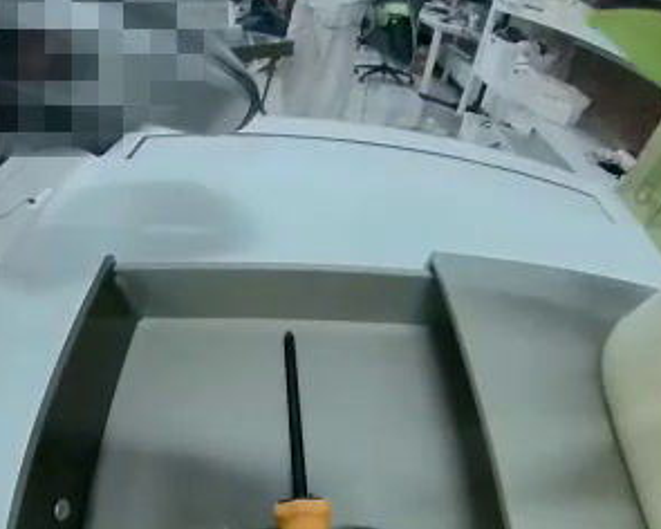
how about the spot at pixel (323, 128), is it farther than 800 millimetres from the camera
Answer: no
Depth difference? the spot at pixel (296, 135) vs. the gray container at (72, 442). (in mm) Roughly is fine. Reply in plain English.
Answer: It's 257 millimetres deeper.
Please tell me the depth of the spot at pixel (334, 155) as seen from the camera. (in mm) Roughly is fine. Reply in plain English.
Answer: That's 319 millimetres.
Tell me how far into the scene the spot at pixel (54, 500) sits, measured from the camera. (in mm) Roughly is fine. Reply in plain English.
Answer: I'd estimate 72 millimetres.
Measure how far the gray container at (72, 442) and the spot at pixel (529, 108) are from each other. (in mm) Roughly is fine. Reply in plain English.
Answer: They're about 1804 millimetres apart.
